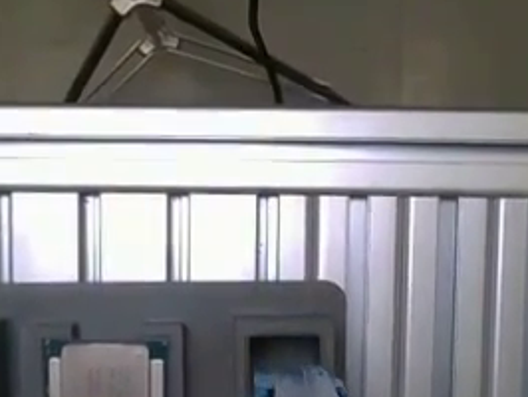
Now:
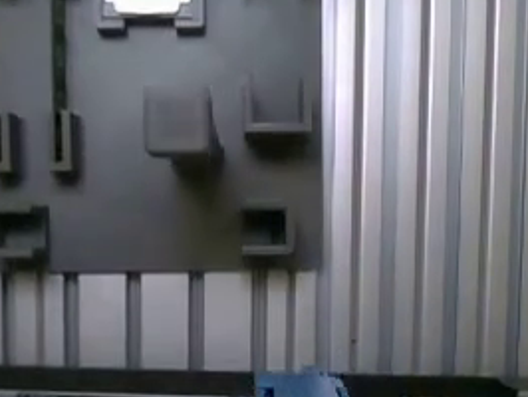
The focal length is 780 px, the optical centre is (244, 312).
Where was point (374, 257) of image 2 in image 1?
out of view
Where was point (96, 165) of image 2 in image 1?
out of view
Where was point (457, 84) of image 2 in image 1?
out of view
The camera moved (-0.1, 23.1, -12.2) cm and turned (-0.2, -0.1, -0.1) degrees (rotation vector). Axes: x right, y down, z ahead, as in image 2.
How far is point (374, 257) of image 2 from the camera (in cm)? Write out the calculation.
Same point in image 1: out of view, so can't triangulate
Estimated depth ≈ 48.5 cm
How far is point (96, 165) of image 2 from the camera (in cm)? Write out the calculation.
Same point in image 1: out of view, so can't triangulate
Estimated depth ≈ 47.4 cm
